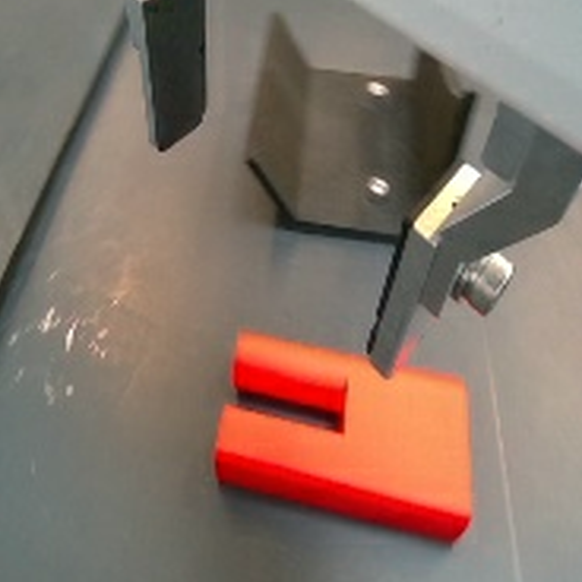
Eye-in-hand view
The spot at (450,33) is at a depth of 7.0 cm.
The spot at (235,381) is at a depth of 22.3 cm.
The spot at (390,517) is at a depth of 19.9 cm.
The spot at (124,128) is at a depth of 32.6 cm.
